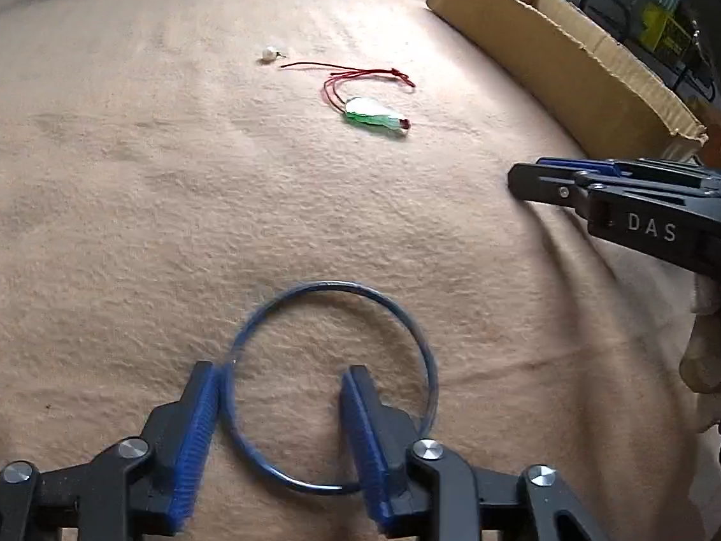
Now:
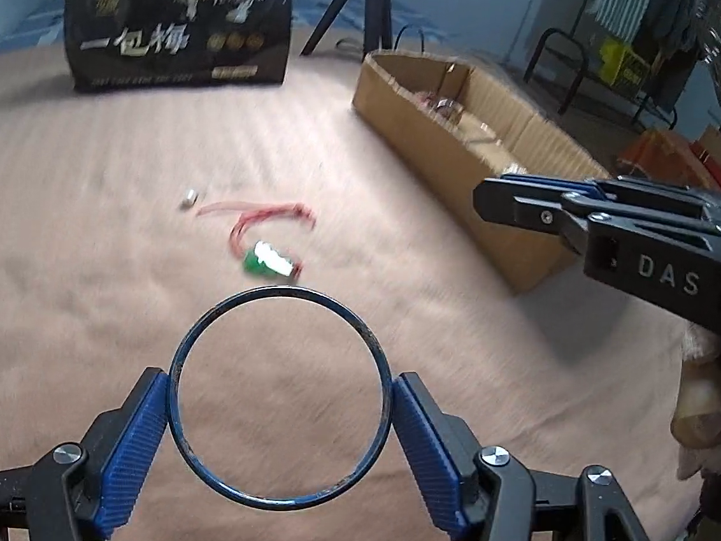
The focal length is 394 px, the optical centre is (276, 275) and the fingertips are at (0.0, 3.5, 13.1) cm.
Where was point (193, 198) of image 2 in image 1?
[274, 53]
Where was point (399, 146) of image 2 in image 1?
[480, 41]
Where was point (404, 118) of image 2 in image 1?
[488, 9]
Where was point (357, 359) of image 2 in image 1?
[487, 225]
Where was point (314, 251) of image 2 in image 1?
[419, 113]
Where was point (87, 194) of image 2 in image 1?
[144, 53]
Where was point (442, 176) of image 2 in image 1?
[530, 67]
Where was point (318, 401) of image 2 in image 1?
[450, 267]
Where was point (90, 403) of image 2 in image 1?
[147, 260]
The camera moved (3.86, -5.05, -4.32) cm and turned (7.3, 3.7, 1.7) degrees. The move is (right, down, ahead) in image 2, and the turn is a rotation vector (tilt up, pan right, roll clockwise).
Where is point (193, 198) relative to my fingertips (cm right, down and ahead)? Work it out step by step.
Same point in image 1: (274, 53)
Lens distortion: too large to triangulate
Depth by eye ≈ 26.7 cm
Right of the camera ≈ -5.8 cm
Down from the camera ≈ -5.4 cm
From the fingertips = (right, down, depth) - fingertips = (-5.8, -5.4, 26.7) - (0.0, 3.5, 13.1) = (-5.8, -8.9, 13.6) cm
If I closed now, would that point be between the fingertips? no
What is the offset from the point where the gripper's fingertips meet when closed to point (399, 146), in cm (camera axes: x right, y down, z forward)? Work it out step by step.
Same point in image 1: (480, 41)
Lens distortion: too large to triangulate
Depth by eye ≈ 32.5 cm
Right of the camera ≈ 10.9 cm
Down from the camera ≈ -11.5 cm
From the fingertips = (right, down, depth) - fingertips = (10.9, -11.5, 32.5) - (0.0, 3.5, 13.1) = (10.9, -15.0, 19.4) cm
If I closed now, would that point be between the fingertips? no
